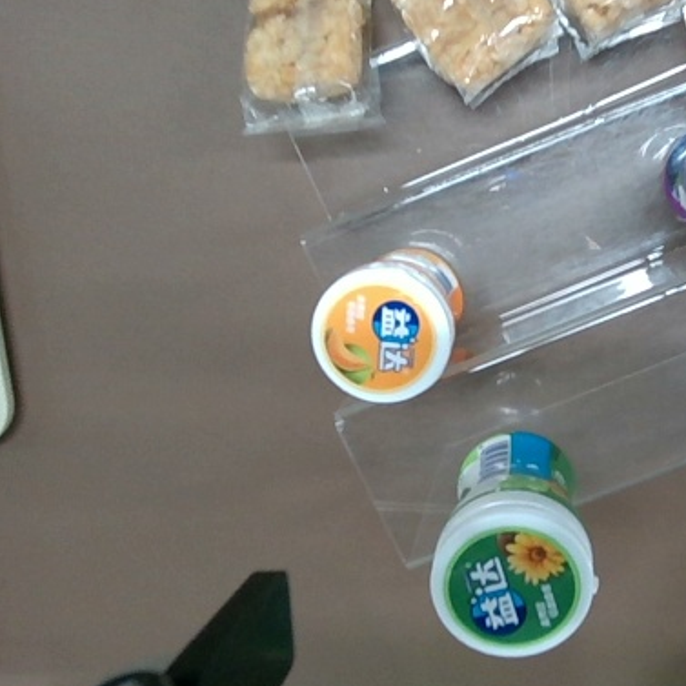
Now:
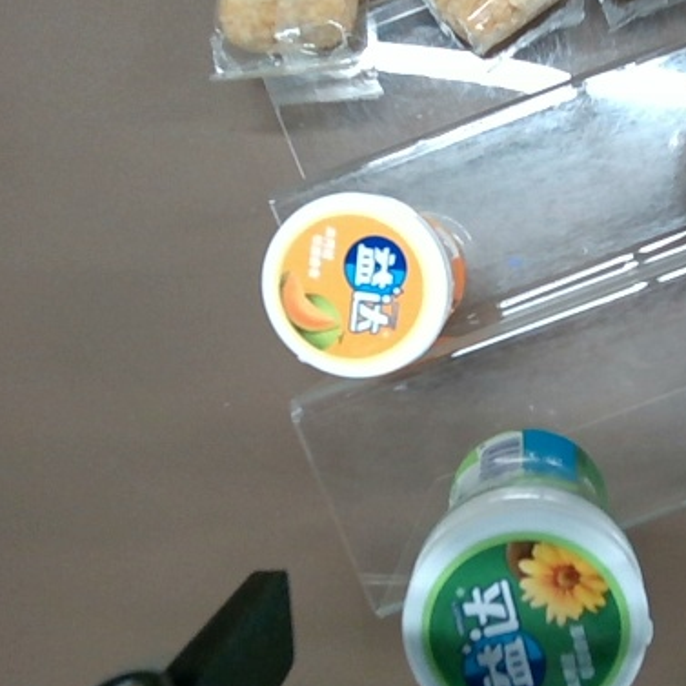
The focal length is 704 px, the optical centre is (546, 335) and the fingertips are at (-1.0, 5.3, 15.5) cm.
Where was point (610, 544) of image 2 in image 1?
[566, 532]
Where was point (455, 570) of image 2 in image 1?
[464, 552]
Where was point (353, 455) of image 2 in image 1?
[383, 453]
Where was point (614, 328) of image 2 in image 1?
[579, 349]
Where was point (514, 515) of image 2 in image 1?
[501, 516]
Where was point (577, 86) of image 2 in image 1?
[549, 139]
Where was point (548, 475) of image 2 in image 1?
[527, 478]
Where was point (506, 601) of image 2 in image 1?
[498, 570]
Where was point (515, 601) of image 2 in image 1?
[504, 570]
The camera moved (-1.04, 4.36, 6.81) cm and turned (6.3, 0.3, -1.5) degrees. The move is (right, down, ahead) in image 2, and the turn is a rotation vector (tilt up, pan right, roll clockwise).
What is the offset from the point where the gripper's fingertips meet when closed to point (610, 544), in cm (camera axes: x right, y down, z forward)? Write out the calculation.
Match in image 1: (566, 532)
Lens distortion: small
Without the rotation = (566, 532) rotated by (-6.3, -0.3, 1.5) degrees = (557, 619)
Parallax in y = 619 - 544 = 75 px
Pixels from centre = 619 - 335 = 284 px
Depth = (focal length * move down - pixels from centre * move ahead) / parallax = (704 * 4.36 - 284 * 6.81) / 75 = (3069.44 - 1934.04) / 75 = 1135.4 / 75 = 15.1 cm
Right of the camera = (x - centre x) * depth / focal length = (610 - 546) * 15.1 / 704 = 1.4 cm
Down from the camera = (y - centre y) * depth / focal length = (544 - 335) * 15.1 / 704 = 4.5 cm
Offset = (right, down, depth) - fingertips = (1.4, 4.5, 15.1) - (-1.0, 5.3, 15.5) = (2.4, -0.8, -0.4) cm
Between the fingers? maybe
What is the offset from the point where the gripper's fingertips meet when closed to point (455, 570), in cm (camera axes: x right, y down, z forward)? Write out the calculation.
Match in image 1: (464, 552)
Lens distortion: small
Without the rotation = (464, 552) rotated by (-6.3, -0.3, 1.5) degrees = (450, 638)
Parallax in y = 638 - 570 = 68 px
Pixels from centre = 638 - 335 = 303 px
Depth = (focal length * move down - pixels from centre * move ahead) / parallax = (704 * 4.36 - 303 * 6.81) / 68 = (3069.44 - 2063.43) / 68 = 1006.01 / 68 = 14.8 cm
Right of the camera = (x - centre x) * depth / focal length = (455 - 546) * 14.8 / 704 = -1.9 cm
Down from the camera = (y - centre y) * depth / focal length = (570 - 335) * 14.8 / 704 = 4.9 cm
Offset = (right, down, depth) - fingertips = (-1.9, 4.9, 14.8) - (-1.0, 5.3, 15.5) = (-0.9, -0.4, -0.7) cm
Between the fingers? yes
